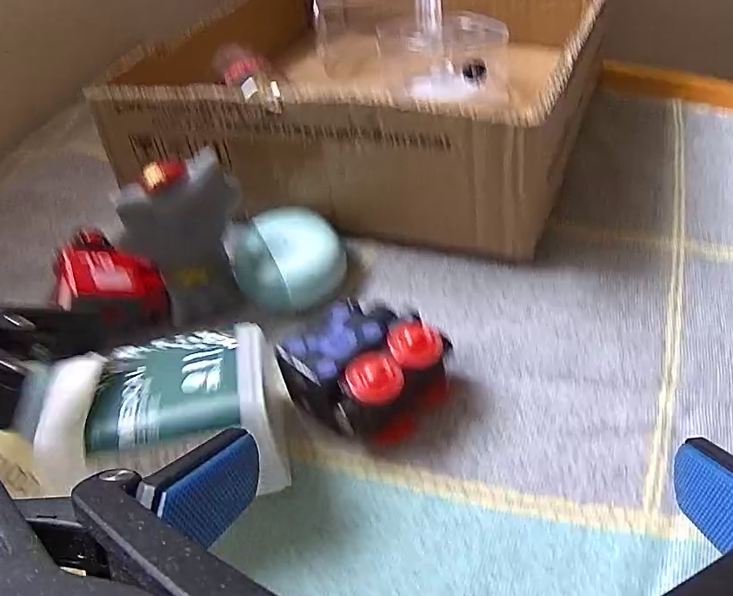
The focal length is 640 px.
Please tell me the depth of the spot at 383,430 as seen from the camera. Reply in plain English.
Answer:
Its depth is about 235 mm.
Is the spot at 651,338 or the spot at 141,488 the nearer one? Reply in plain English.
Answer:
The spot at 141,488.
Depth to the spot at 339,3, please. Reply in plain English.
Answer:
Roughly 431 mm from the viewpoint.
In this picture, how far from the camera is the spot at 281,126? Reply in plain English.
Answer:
Its depth is about 294 mm.
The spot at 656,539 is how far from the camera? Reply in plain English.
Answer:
Approximately 192 mm.
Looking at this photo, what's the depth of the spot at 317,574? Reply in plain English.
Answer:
Estimated at 204 mm.
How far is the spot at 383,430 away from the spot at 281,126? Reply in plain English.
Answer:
I'd say 148 mm.
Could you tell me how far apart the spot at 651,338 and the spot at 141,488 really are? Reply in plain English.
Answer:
Somewhere around 223 mm.
